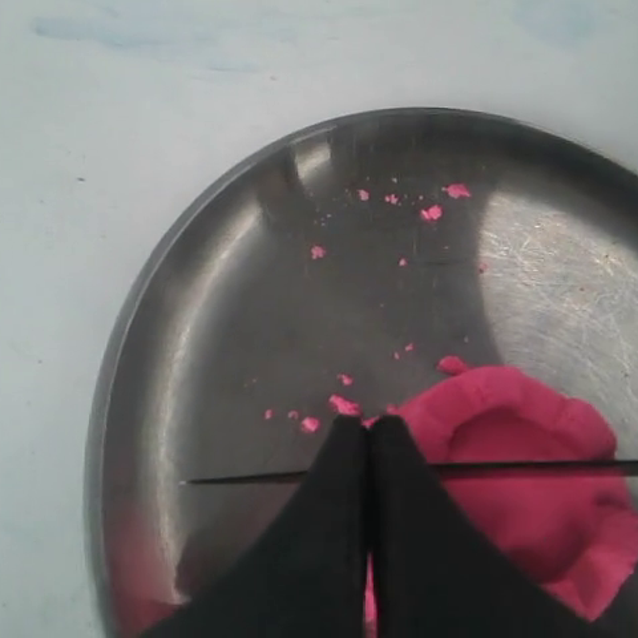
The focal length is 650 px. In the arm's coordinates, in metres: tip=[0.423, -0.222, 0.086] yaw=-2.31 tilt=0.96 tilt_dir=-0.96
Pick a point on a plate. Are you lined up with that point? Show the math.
Plate: pixel (568, 273)
Where the gripper would land, going straight down: (290, 539)
Offset right in the picture ~ 0.103 m
Offset up in the picture ~ 0.106 m
Picture right, in the arm's axes = (cos(yaw), sin(yaw)) = (cos(-2.31), sin(-2.31)) = (-0.674, -0.739)
Picture up, in the arm's axes = (-sin(yaw), cos(yaw)) = (0.739, -0.674)
Move = offset right * picture right + offset up * picture up = 0.103 * (-0.674, -0.739) + 0.106 * (0.739, -0.674) = (0.009, -0.148) m
New position = tip + move = (0.423, -0.222) + (0.009, -0.148) = (0.432, -0.370) m
Distance to move = sqrt(0.009**2 + (-0.148)**2) = 0.148 m
Lined up (within 0.02 m)? 0.148 >= 0.02, so no
